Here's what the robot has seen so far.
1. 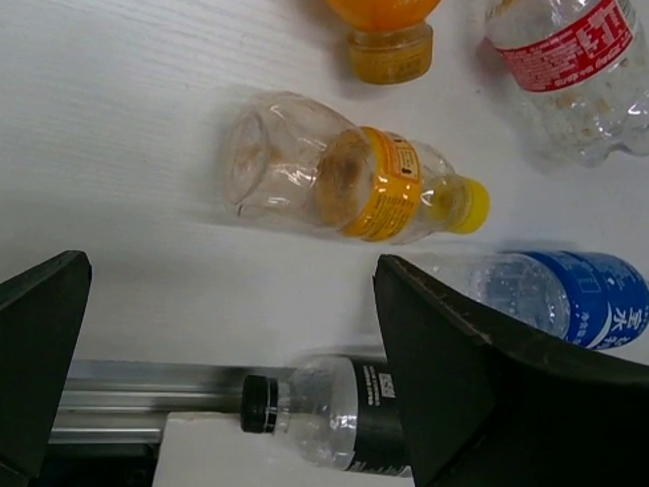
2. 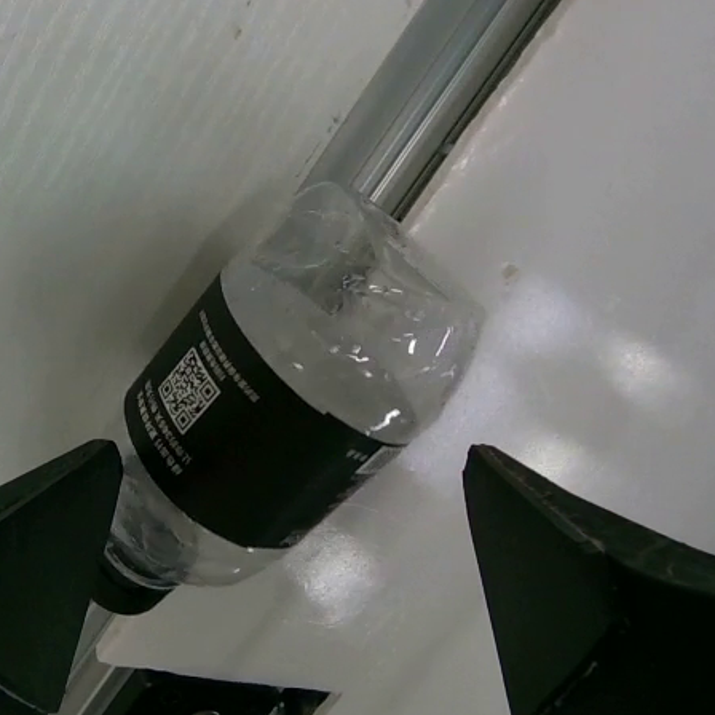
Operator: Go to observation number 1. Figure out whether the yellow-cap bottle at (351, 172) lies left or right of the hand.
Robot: Right
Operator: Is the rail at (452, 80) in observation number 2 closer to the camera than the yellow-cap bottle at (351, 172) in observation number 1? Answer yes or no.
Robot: Yes
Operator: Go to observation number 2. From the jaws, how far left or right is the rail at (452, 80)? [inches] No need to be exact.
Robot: 2 in to the right
